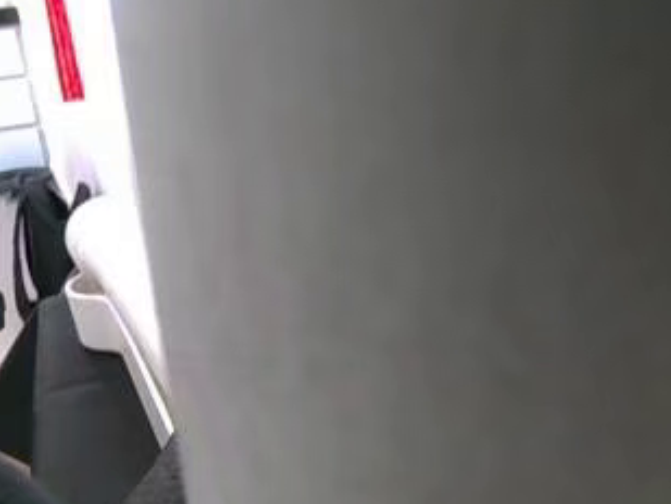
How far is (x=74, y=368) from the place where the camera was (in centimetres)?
51.4

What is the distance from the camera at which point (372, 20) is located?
0.163 ft

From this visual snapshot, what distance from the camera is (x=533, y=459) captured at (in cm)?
5.4

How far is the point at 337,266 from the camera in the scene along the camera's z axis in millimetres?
54

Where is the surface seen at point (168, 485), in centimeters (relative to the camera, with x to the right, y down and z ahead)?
(-1.4, 2.0, 7.5)

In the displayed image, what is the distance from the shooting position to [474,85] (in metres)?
0.05

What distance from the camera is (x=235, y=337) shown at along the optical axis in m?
0.06

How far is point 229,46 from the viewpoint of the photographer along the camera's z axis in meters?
0.05

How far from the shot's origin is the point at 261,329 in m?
0.06

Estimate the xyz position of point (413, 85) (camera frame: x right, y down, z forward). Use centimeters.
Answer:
(0.5, -0.9, 5.0)

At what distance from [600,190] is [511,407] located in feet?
0.05

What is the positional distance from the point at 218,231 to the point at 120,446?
0.40 m

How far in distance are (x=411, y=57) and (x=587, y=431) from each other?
0.03m

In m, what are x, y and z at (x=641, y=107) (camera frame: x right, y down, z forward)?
(0.017, -0.008, 0.049)

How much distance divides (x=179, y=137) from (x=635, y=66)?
28 mm

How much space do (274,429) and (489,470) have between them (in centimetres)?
1.4

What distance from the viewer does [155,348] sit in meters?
0.41
